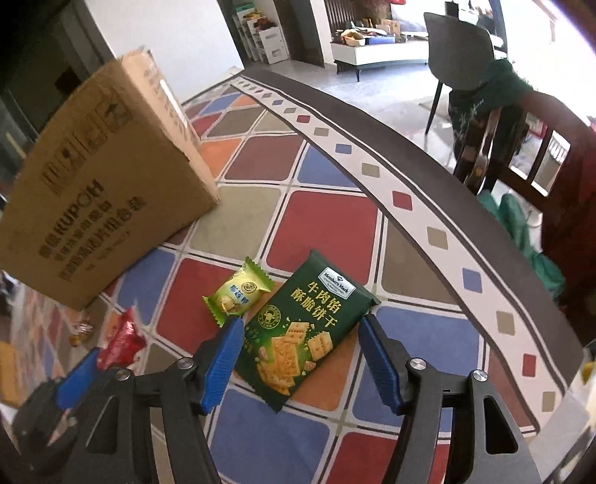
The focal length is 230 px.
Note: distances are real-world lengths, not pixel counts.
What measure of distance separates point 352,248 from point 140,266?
0.628 feet

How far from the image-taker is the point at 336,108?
8.73 inches

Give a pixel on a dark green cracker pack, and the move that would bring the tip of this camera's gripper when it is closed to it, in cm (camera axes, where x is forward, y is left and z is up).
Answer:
(317, 298), offset (-0.7, -0.8, 1.4)

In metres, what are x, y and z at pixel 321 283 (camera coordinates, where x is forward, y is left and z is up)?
(0.125, -0.011, -0.014)

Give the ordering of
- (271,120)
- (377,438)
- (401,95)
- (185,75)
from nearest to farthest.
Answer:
(377,438) < (271,120) < (185,75) < (401,95)

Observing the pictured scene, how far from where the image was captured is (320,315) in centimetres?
11.8

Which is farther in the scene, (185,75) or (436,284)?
(185,75)

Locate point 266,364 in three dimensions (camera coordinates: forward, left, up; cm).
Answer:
(11.4, 1.9, -5.8)

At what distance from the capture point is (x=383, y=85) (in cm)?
157.6

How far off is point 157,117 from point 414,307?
194 mm

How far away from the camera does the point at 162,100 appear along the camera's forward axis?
11.4 centimetres

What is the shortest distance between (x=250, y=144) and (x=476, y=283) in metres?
0.242

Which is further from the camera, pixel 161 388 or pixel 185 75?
pixel 185 75

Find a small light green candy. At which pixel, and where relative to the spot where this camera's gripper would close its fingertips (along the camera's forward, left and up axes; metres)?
(238, 296), offset (0.001, 0.038, 0.013)

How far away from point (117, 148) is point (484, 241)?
0.253 metres

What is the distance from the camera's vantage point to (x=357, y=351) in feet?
0.384

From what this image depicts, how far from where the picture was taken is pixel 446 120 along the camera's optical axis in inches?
48.88

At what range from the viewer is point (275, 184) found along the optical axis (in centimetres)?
18.5

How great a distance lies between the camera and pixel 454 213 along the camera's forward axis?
0.139 meters
